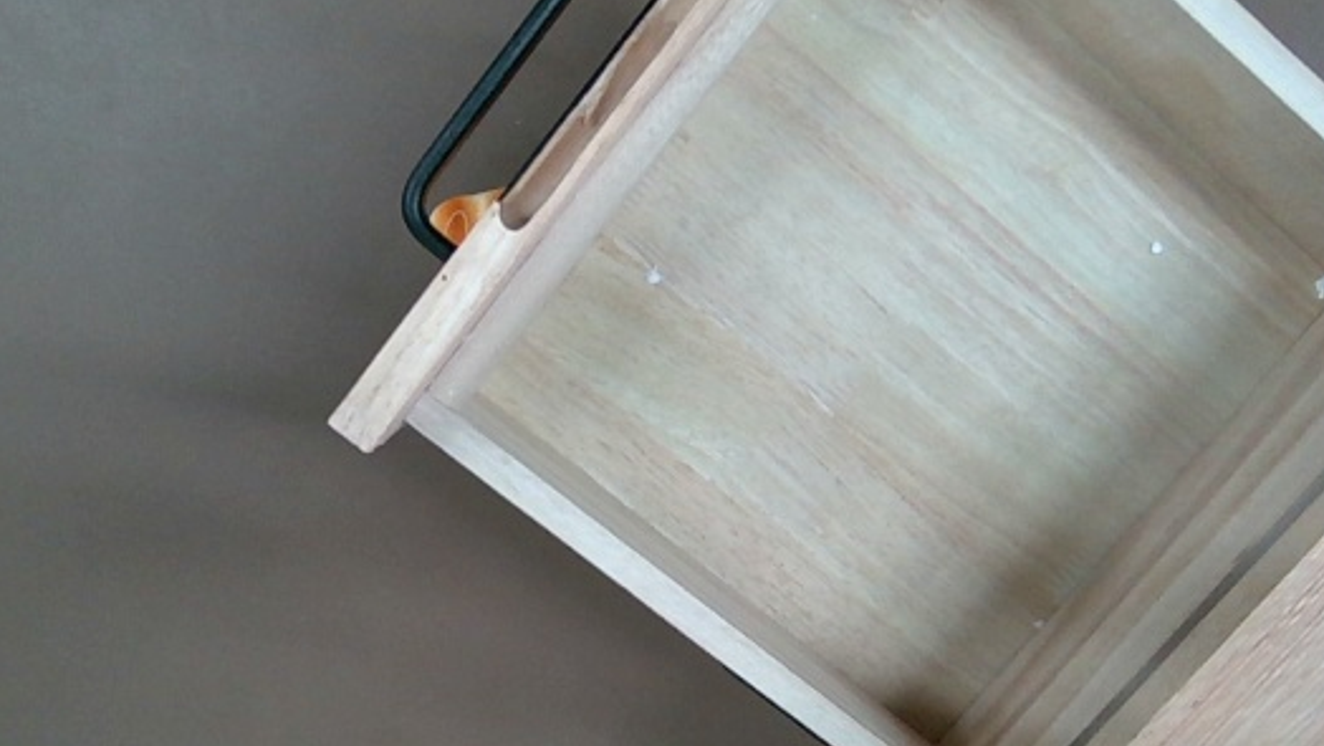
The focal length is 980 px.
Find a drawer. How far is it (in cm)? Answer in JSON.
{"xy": [923, 322], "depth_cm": 40.6}
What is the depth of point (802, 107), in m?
0.390
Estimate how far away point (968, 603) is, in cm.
42.8
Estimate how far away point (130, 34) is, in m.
0.575
